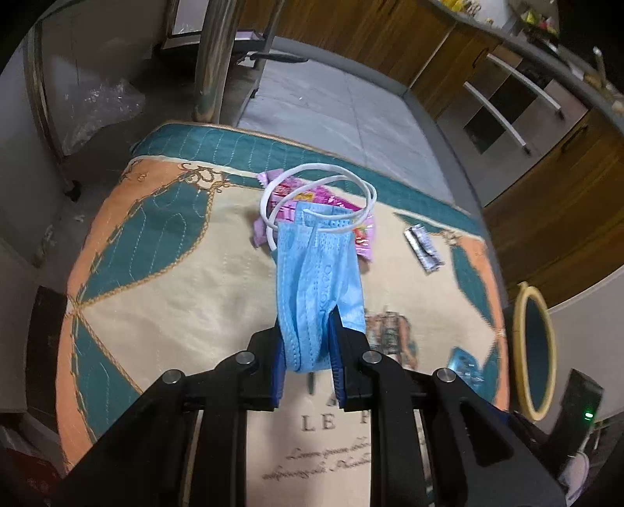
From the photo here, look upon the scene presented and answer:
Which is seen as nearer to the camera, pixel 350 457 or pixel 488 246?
pixel 350 457

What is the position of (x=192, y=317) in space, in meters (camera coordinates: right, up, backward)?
(-0.082, -0.043, -0.151)

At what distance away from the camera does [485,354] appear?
231 mm

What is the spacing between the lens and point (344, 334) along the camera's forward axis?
0.092m

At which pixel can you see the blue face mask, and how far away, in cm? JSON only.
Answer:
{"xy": [318, 281], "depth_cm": 10.8}

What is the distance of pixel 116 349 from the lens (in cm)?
11.7

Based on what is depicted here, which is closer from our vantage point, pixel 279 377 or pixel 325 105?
pixel 279 377

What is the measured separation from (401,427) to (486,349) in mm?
292

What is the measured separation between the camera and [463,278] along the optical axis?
0.274 meters

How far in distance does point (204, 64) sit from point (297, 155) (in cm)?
15.5

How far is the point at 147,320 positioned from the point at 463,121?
3.976 ft

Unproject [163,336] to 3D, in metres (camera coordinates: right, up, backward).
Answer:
(-0.100, -0.055, -0.136)

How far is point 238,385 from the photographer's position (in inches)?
2.50

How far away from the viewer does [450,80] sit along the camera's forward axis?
83.1cm

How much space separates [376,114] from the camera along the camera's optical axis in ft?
3.139

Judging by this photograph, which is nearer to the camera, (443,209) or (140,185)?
(140,185)

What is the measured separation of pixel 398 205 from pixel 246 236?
0.191 metres

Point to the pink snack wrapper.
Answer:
(361,234)

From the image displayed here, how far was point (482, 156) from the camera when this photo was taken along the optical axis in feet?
2.257

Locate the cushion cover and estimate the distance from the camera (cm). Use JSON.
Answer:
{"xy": [164, 296], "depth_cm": 14.8}
